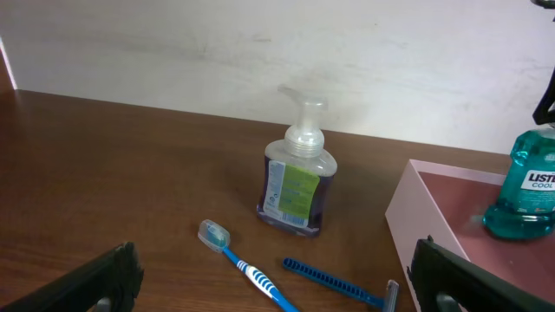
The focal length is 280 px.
Operator: If I crop a thin strip at a time from the right side, which of the blue-and-white toothbrush @ (x=214, y=237) or the bottle @ (x=301, y=165) stays in the picture longer?
Robot: the blue-and-white toothbrush
Operator: Wiping the photo from its right edge toward its left edge, which gets reached sooner, the bottle @ (x=301, y=165) or the blue-and-white toothbrush @ (x=214, y=237)?
Robot: the bottle
